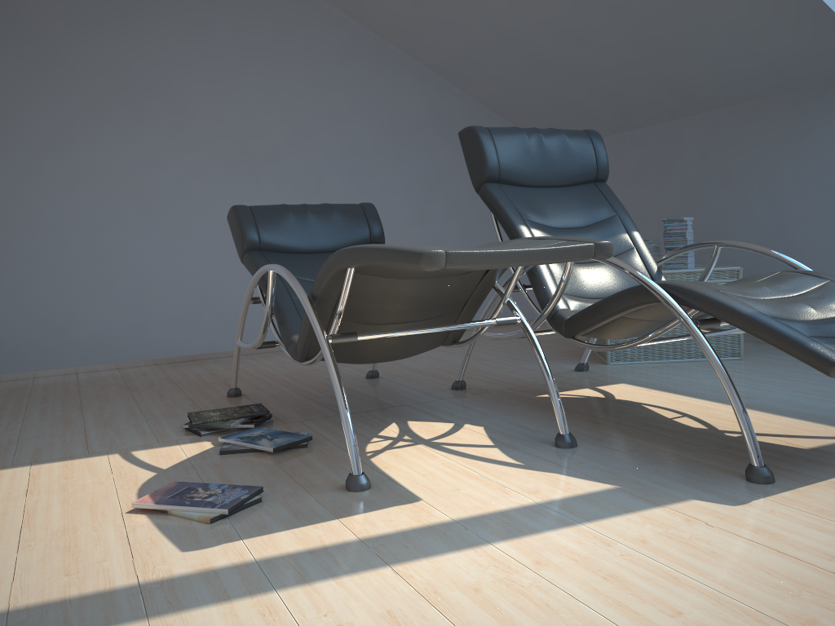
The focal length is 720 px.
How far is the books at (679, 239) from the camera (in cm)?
417.9
